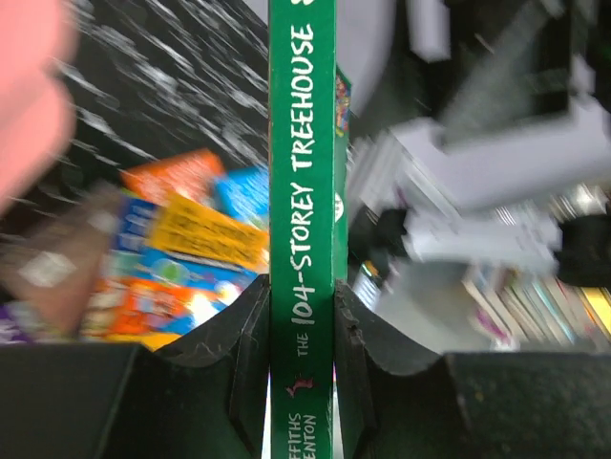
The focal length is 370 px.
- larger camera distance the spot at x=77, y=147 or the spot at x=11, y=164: spot at x=77, y=147
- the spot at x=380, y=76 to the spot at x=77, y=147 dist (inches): 16
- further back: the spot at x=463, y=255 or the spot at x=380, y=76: spot at x=463, y=255
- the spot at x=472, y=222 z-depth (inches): 21
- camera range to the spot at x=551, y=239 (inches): 19
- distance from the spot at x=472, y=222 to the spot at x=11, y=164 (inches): 23
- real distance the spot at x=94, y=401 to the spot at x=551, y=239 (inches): 22
